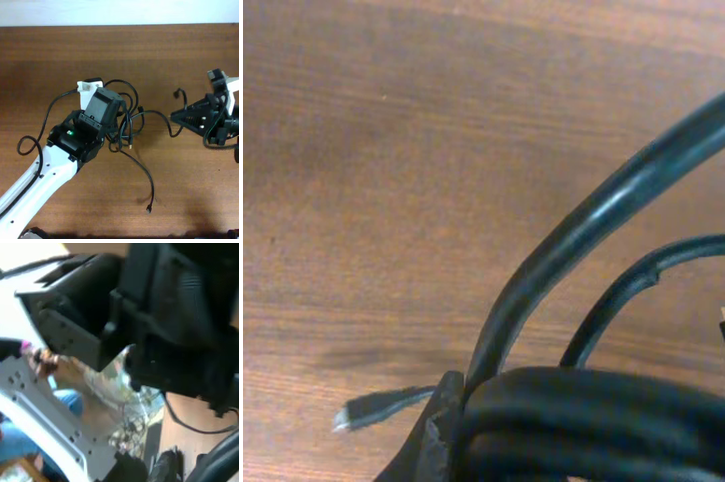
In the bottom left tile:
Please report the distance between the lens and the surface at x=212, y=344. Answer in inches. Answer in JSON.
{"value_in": 8}

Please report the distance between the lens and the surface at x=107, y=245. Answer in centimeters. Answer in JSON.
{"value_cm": 89}

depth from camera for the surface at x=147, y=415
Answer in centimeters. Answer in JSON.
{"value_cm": 258}

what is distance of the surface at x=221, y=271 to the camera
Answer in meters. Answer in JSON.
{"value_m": 0.16}

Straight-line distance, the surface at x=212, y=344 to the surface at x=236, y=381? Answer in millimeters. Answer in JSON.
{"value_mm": 43}

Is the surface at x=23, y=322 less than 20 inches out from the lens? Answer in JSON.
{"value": true}

